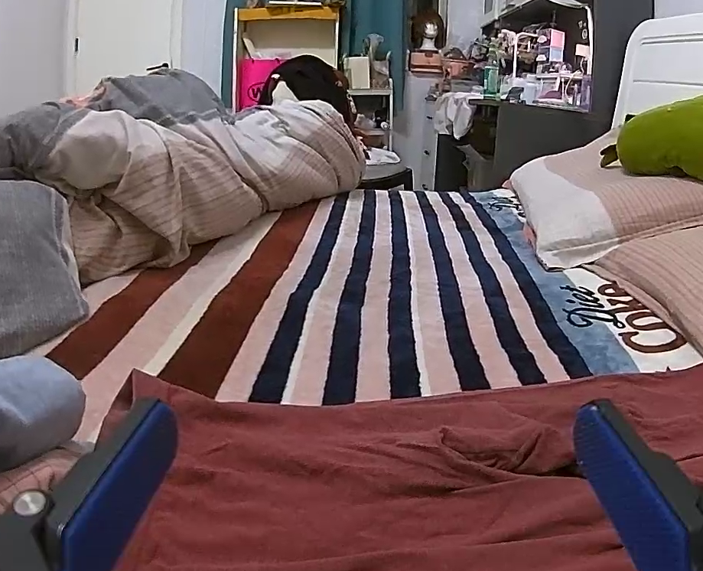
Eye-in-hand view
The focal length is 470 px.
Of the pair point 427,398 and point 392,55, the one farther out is point 392,55.
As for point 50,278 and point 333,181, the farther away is point 333,181.
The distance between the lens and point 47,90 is 2.58m.
